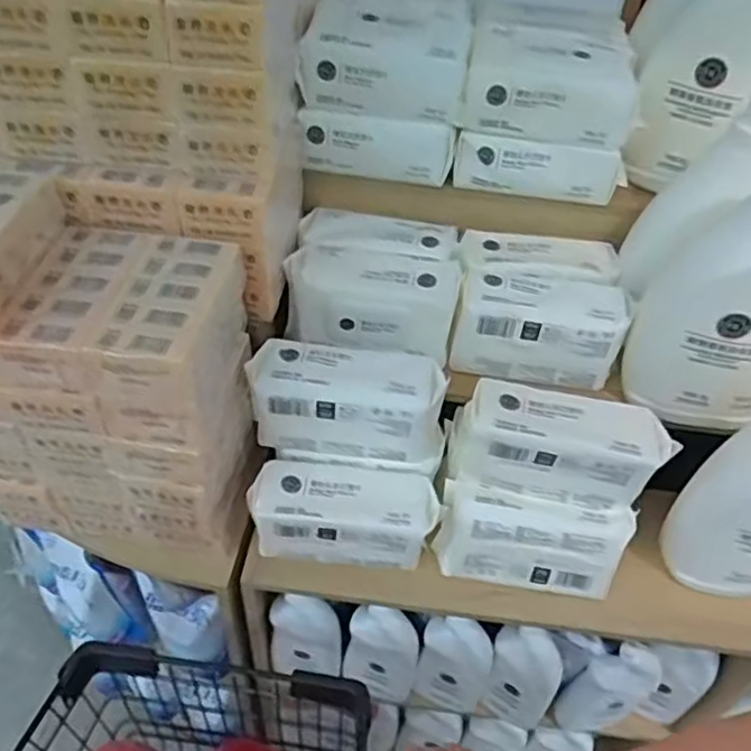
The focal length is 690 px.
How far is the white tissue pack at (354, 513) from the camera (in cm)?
75.2
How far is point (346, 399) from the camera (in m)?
0.702
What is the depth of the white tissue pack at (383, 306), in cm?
80.1
